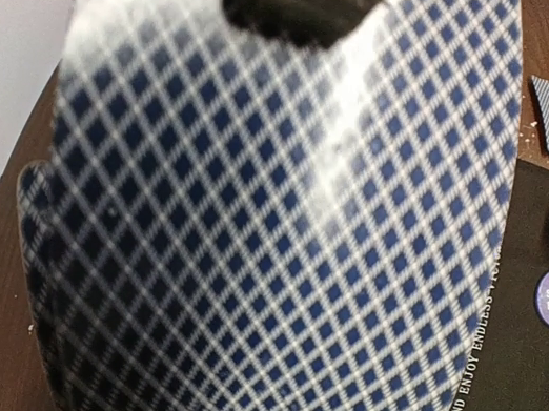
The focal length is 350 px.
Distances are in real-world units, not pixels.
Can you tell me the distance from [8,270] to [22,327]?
7.6cm

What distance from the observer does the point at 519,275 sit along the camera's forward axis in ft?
0.719

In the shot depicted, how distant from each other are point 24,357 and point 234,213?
40.2 cm

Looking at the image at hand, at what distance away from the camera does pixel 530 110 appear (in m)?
0.260

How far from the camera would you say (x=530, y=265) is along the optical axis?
0.219 meters

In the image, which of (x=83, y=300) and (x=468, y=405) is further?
(x=468, y=405)

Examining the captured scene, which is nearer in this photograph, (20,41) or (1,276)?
(1,276)

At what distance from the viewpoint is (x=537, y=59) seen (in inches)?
10.81

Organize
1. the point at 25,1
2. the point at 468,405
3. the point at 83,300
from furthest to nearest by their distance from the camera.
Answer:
the point at 25,1 → the point at 468,405 → the point at 83,300

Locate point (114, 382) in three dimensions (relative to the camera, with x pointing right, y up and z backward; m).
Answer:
(-0.025, -0.027, -0.047)

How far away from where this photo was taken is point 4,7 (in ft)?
1.108

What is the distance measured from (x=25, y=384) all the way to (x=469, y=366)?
16.89 inches

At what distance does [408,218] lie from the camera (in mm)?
47

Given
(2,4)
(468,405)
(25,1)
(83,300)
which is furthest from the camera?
(25,1)

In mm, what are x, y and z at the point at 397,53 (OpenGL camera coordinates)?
(16, 20, -42)

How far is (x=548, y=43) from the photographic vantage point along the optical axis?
27.8 cm

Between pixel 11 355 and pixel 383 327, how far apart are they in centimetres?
43.4

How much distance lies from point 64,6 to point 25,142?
0.736 ft

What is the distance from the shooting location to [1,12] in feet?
1.101

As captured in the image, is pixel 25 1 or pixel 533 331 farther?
pixel 25 1

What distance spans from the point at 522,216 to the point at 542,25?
24.4 centimetres

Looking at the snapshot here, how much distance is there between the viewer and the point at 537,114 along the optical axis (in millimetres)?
258

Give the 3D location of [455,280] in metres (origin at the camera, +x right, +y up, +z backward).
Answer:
(0.028, -0.011, -0.048)
